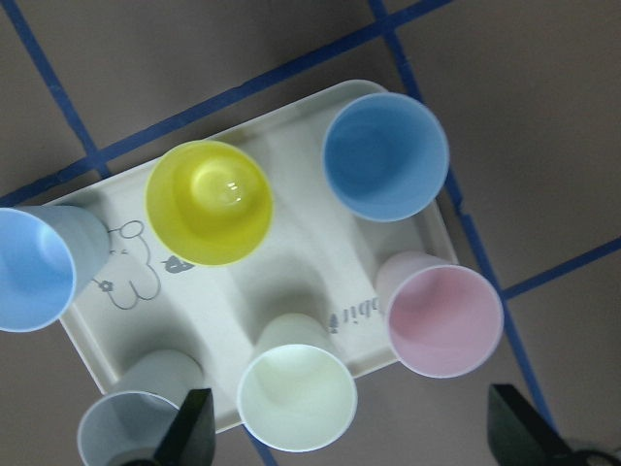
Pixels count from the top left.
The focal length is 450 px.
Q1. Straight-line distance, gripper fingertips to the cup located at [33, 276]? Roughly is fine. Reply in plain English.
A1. The distance from the fingertips to the cup located at [33, 276] is 0.24 m.

